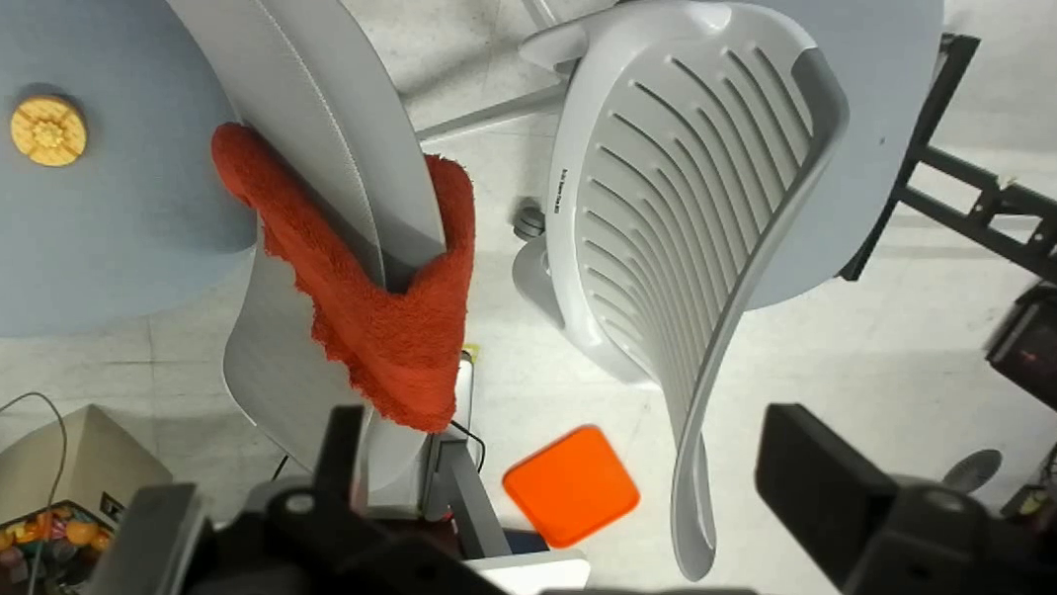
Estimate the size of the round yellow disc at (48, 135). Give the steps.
True size ≈ 7.4 cm
Opposite edges: (48, 94), (48, 166)
Size in the image = 166 - 94 = 72 px
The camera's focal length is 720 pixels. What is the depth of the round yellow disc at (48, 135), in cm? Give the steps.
Distance = focal length · true size / size in the image = 720 · 7.4 / 72 = 74.0 cm
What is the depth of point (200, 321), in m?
1.447
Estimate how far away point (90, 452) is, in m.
1.421
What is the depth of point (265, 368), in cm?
72.0
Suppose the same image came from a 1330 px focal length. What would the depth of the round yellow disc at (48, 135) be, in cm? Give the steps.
Distance = focal length · true size / size in the image = 1330 · 7.4 / 72 = 136.7 cm
